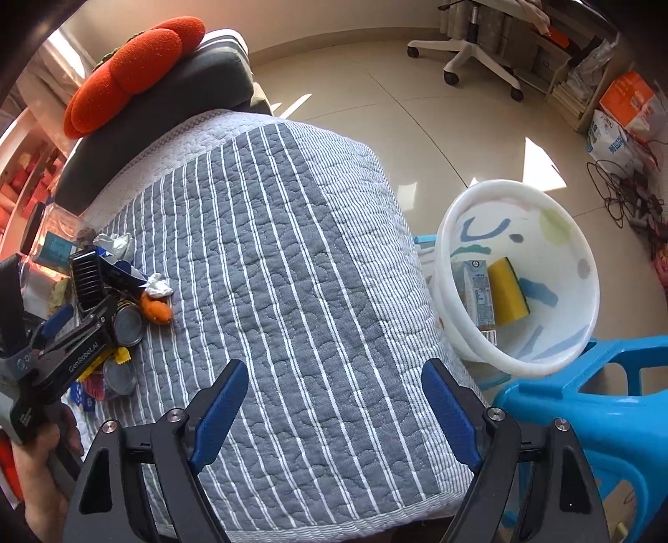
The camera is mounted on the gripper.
The dark headboard @ (167,109) sits 31.0 cm from the camera.
The extra depth of the point at (115,286) over the point at (523,426) is 14.4 cm.
Seen from the camera, the grey quilt @ (272,234) lies further off than the point at (396,410) by about 6.2 cm.
The dark headboard @ (167,109) and the grey quilt @ (272,234) are 38.3 cm apart.
distance from the point at (523,426) to the point at (446,284) is roughly 13.5 cm
In this image, the depth of the point at (245,485) is roughly 18.7 cm.
The distance of the point at (396,410) from the point at (476,336) is about 8.8 cm.
The point at (446,284) has a depth from the camera of 18.5 cm.
